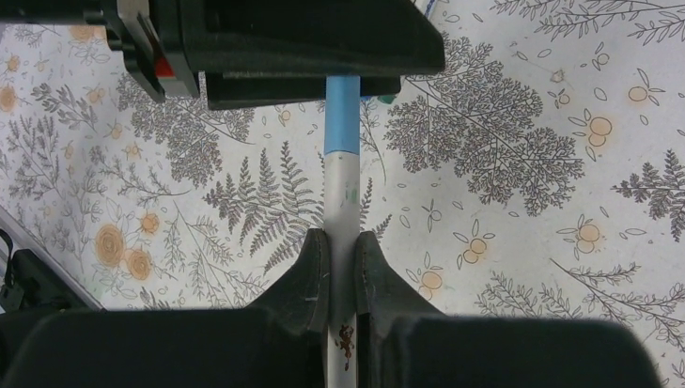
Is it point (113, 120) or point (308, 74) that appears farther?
point (113, 120)

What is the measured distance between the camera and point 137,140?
362 mm

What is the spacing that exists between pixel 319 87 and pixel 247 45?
0.06 metres

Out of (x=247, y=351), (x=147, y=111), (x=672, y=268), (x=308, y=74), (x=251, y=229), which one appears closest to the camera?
(x=247, y=351)

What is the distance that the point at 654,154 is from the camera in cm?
21.3

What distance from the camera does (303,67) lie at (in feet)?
0.38

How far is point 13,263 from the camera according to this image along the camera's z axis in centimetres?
41.8

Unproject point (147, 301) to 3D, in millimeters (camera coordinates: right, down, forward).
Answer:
(-170, 94, 357)

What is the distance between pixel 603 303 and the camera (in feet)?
0.73

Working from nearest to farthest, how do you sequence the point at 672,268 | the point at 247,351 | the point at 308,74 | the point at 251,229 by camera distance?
the point at 247,351 < the point at 308,74 < the point at 672,268 < the point at 251,229

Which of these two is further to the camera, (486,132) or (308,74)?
(486,132)

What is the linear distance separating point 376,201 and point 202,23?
7.56 inches

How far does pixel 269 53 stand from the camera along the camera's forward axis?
4.24 inches

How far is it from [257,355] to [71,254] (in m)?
0.44

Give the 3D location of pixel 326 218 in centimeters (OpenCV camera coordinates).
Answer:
(-0.5, 0.8, 13.4)

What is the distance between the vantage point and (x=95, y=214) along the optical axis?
1.259 ft

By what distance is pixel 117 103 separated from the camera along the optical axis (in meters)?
0.37

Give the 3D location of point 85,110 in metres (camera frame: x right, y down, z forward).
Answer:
(-0.247, -0.080, 0.389)

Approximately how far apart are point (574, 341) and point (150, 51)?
117mm

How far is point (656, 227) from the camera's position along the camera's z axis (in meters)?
0.21

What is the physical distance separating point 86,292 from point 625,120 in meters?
0.45

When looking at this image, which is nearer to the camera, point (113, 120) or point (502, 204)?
point (502, 204)

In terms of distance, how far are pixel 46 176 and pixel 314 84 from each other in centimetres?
38.4
